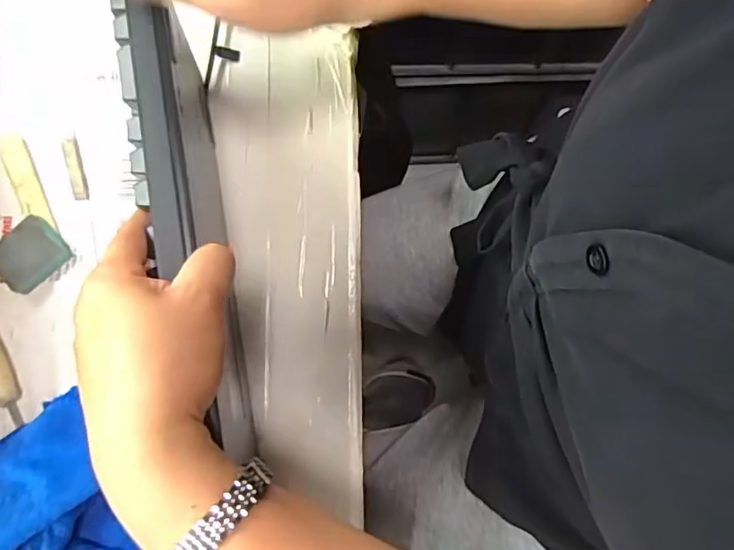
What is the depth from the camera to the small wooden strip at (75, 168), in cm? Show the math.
Edges: (68, 137), (82, 200)
Physical size across the line of sight ~ 5.1 cm
Size in the image = sqrt((82 - 68)**2 + (200 - 137)**2) = 65 px
Focal length ~ 550 px
Distance = focal length * physical size / size in the image = 550 * 5.1 / 65 = 43.2 cm
